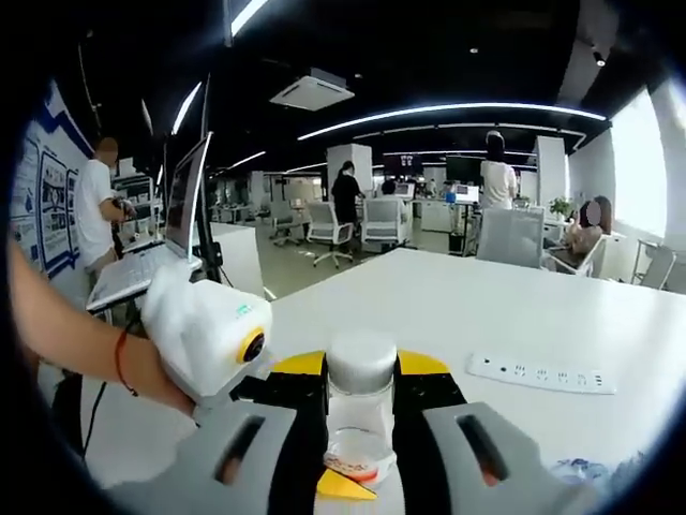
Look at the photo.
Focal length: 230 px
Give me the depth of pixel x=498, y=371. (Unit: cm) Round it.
26
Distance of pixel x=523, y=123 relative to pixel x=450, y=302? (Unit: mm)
5474
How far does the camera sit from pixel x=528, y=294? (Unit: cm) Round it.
48
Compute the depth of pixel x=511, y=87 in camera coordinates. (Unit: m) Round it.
2.16
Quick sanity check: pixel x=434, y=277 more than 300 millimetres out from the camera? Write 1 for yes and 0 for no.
1
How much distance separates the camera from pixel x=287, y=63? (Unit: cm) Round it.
207
